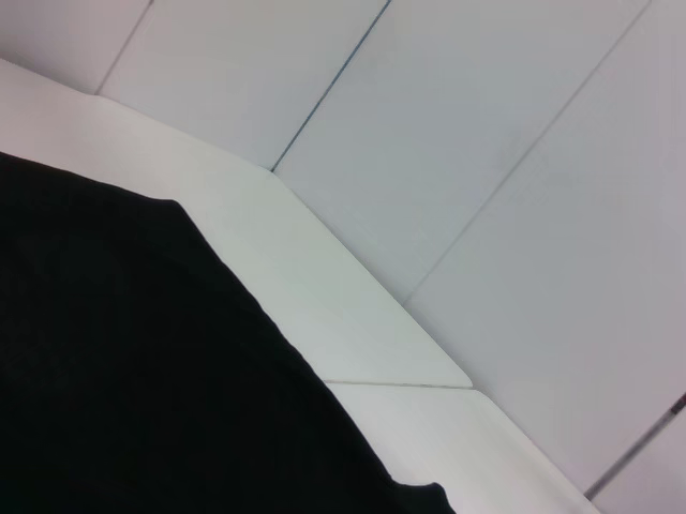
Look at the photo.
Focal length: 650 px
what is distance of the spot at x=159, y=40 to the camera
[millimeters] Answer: ~922 mm
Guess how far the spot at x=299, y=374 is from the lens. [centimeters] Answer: ~60.3 cm
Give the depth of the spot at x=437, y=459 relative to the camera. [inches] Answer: ~26.3 in
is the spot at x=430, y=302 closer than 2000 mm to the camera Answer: yes
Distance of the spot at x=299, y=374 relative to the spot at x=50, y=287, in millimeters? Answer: ~229 mm
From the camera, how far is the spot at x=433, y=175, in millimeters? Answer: ~1045 mm
